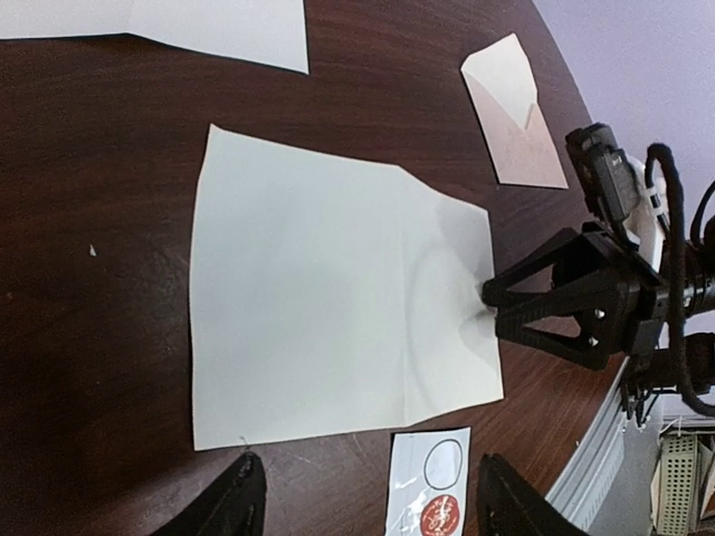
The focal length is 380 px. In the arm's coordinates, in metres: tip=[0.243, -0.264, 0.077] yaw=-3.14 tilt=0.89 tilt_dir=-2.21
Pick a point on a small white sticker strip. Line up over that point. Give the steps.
Small white sticker strip: at (430, 460)
Where the gripper would land: (271, 434)
Error right in the image ≈ 0.097 m
Error up in the image ≈ -0.025 m
Image right, in the arm's axes = (cos(yaw), sin(yaw)) = (cos(-3.14), sin(-3.14)) = (-1.000, -0.002)
Image up, in the arm's axes = (-sin(yaw), cos(yaw)) = (0.002, -1.000)
Move = error right × image right + error up × image up = 0.097 × (-1.000, -0.002) + (-0.025) × (0.002, -1.000) = (-0.097, 0.025) m
Target = tip + move = (0.243, -0.264) + (-0.097, 0.025) = (0.146, -0.239) m
Distance to move = √((-0.097)² + 0.025²) = 0.100 m
Already lined up (within 0.02 m)? 0.100 ≥ 0.02, so no
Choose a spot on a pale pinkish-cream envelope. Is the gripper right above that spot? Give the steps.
Pale pinkish-cream envelope: at (497, 75)
Where the gripper would land: (271, 434)
Error right in the image ≈ 0.200 m
Error up in the image ≈ 0.310 m
Image right, in the arm's axes = (cos(yaw), sin(yaw)) = (cos(-3.14), sin(-3.14)) = (-1.000, -0.002)
Image up, in the arm's axes = (-sin(yaw), cos(yaw)) = (0.002, -1.000)
Move = error right × image right + error up × image up = 0.200 × (-1.000, -0.002) + 0.310 × (0.002, -1.000) = (-0.199, -0.310) m
Target = tip + move = (0.243, -0.264) + (-0.199, -0.310) = (0.044, -0.574) m
Distance to move = √((-0.199)² + (-0.310)²) = 0.368 m
Lined up (within 0.02 m)? 0.368 ≥ 0.02, so no
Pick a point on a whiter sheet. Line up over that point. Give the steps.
Whiter sheet: at (341, 318)
Where the gripper would land: (271, 434)
Error right in the image ≈ 0.034 m
Error up in the image ≈ 0.054 m
Image right, in the arm's axes = (cos(yaw), sin(yaw)) = (cos(-3.14), sin(-3.14)) = (-1.000, -0.002)
Image up, in the arm's axes = (-sin(yaw), cos(yaw)) = (0.002, -1.000)
Move = error right × image right + error up × image up = 0.034 × (-1.000, -0.002) + 0.054 × (0.002, -1.000) = (-0.034, -0.054) m
Target = tip + move = (0.243, -0.264) + (-0.034, -0.054) = (0.209, -0.318) m
Distance to move = √((-0.034)² + (-0.054)²) = 0.064 m
Already lined up (within 0.02 m)? 0.064 ≥ 0.02, so no
